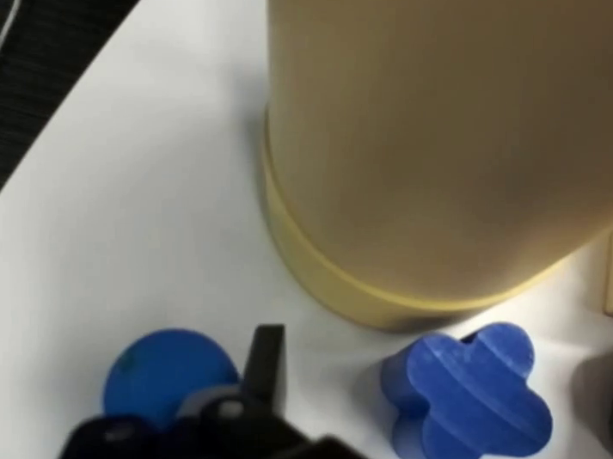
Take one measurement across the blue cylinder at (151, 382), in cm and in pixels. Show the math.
Actual span ≈ 2.8 cm
Edge pixels: (103, 412), (217, 343)
Span in the image = √((217 − 103)² + (412 − 343)²) = 133 px
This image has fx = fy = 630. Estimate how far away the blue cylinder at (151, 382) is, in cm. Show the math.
Distance = focal length × actual span / span in the image = 630 × 2.8 / 133 = 13.3 cm
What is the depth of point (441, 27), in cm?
6.7
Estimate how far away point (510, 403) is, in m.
0.17
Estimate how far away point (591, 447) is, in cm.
20.8
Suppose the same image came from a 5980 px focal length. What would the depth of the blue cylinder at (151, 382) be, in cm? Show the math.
Distance = focal length × actual span / span in the image = 5980 × 2.8 / 133 = 125.9 cm
